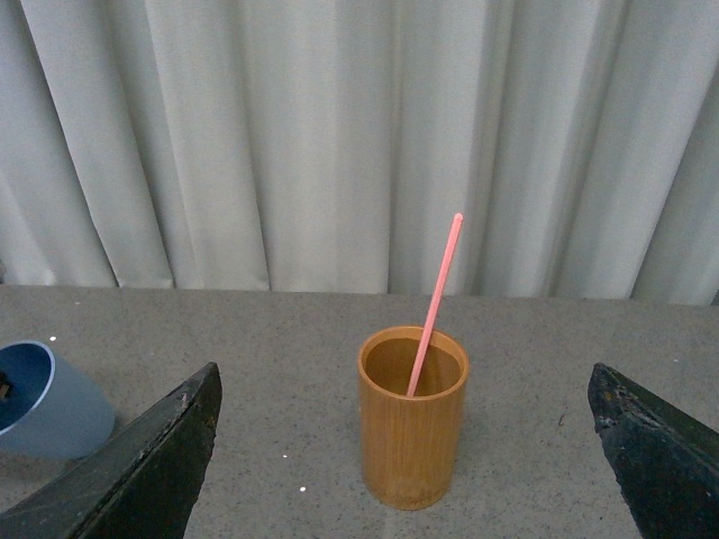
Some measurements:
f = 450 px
- The orange-brown holder at (411, 432) — how wide is it in reality? Roughly is fine.
- roughly 75 mm
- Length of the orange-brown holder at (411, 432) (longest side)? Roughly is fine.
- roughly 150 mm
- How far is the white curtain at (337, 135) to the orange-brown holder at (411, 432)? Roughly is fine.
- roughly 349 mm
- Which is closer to where the photo was taken from, the orange-brown holder at (411, 432) or the white curtain at (337, 135)?
- the orange-brown holder
- What is the distance between the camera and the blue cup at (49, 402)? Roughly is fine.
- roughly 336 mm
